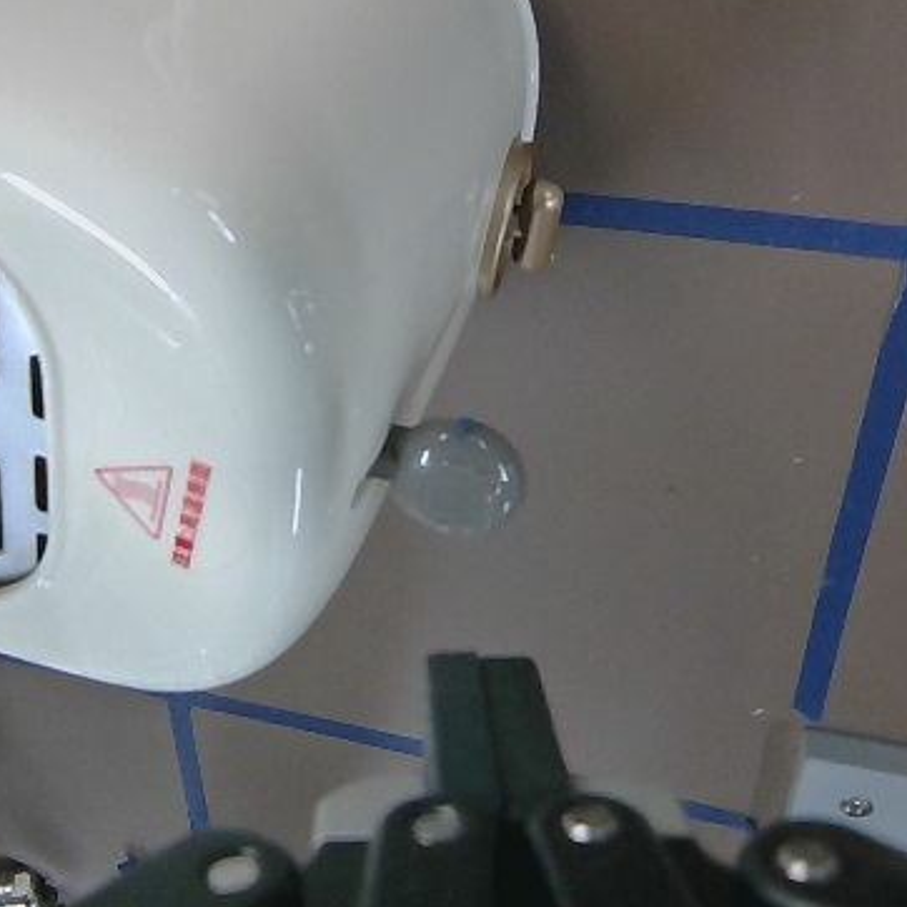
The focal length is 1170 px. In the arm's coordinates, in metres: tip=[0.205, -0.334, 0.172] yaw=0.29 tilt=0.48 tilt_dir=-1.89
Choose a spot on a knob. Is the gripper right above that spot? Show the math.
Knob: at (459, 469)
Where the gripper would land: (628, 200)
Error right in the image ≈ -0.013 m
Error up in the image ≈ 0.008 m, ignoring height (the point only appears below the landing spot because of the viewpoint)
Image right, in the arm's axes = (cos(yaw), sin(yaw)) = (cos(0.29), sin(0.29)) = (0.958, 0.286)
Image up, in the arm's axes = (-sin(yaw), cos(yaw)) = (-0.286, 0.958)
Move = error right × image right + error up × image up = -0.013 × (0.958, 0.286) + 0.008 × (-0.286, 0.958) = (-0.015, 0.004) m
Target = tip + move = (0.205, -0.334) + (-0.015, 0.004) = (0.190, -0.330) m
Length of the move = √((-0.015)² + 0.004²) = 0.016 m
Lined up (within 0.02 m)? 0.016 < 0.02, so yes
